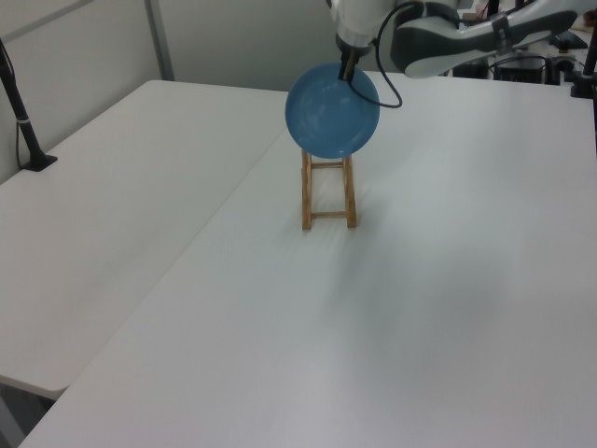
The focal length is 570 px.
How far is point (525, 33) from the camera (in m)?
0.803
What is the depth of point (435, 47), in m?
0.832
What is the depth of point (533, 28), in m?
0.798
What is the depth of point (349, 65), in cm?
106.2
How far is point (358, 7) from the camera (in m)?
0.860
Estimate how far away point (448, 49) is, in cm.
83.3
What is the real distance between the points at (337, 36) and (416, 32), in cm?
21.8
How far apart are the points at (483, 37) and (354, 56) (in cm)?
27.4
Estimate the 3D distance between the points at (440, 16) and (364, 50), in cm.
19.8
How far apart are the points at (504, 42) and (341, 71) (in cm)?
33.1
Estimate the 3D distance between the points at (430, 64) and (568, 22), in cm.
19.4
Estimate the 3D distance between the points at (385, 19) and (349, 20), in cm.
6.0
